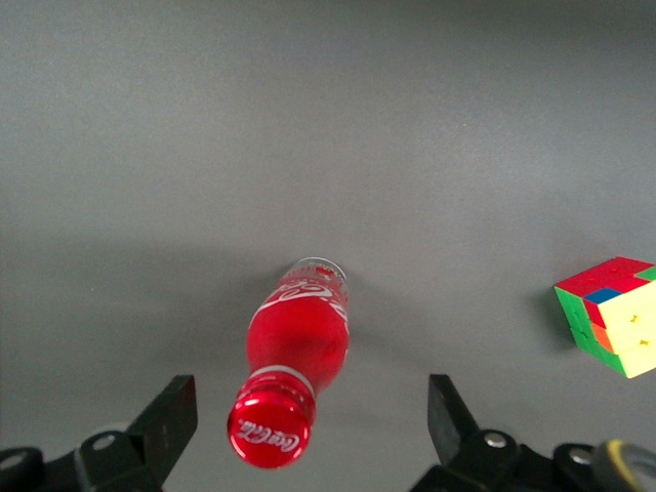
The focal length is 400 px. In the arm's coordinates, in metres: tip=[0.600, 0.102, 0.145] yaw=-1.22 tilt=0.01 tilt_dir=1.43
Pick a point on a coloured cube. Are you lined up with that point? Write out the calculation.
Coloured cube: pixel (614, 317)
Spot straight below the gripper: (307, 382)
Error right in the picture ≈ 0.196 m
Error up in the picture ≈ -0.010 m (as if seen from straight overhead; perspective puts the point's pixel above the landing spot)
Picture right, in the arm's axes = (cos(yaw), sin(yaw)) = (cos(-1.22), sin(-1.22)) = (0.344, -0.939)
Picture up, in the arm's axes = (-sin(yaw), cos(yaw)) = (0.939, 0.344)
Move = error right * picture right + error up * picture up = 0.196 * (0.344, -0.939) + (-0.010) * (0.939, 0.344) = (0.058, -0.187) m
Goal = tip + move = (0.600, 0.102) + (0.058, -0.187) = (0.658, -0.085) m
Length of the move = sqrt(0.058^2 + (-0.187)^2) = 0.196 m
Lined up (within 0.02 m)? 0.196 >= 0.02, so no
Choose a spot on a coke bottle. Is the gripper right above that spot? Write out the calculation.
Coke bottle: pixel (300, 333)
Spot straight below the gripper: (307, 382)
Error right in the picture ≈ -0.003 m
Error up in the picture ≈ 0.014 m
Picture right, in the arm's axes = (cos(yaw), sin(yaw)) = (cos(-1.22), sin(-1.22)) = (0.344, -0.939)
Picture up, in the arm's axes = (-sin(yaw), cos(yaw)) = (0.939, 0.344)
Move = error right * picture right + error up * picture up = -0.003 * (0.344, -0.939) + 0.014 * (0.939, 0.344) = (0.012, 0.008) m
Goal = tip + move = (0.600, 0.102) + (0.012, 0.008) = (0.612, 0.110) m
Length of the move = sqrt(0.012^2 + 0.008^2) = 0.014 m
Lined up (within 0.02 m)? 0.014 < 0.02, so yes
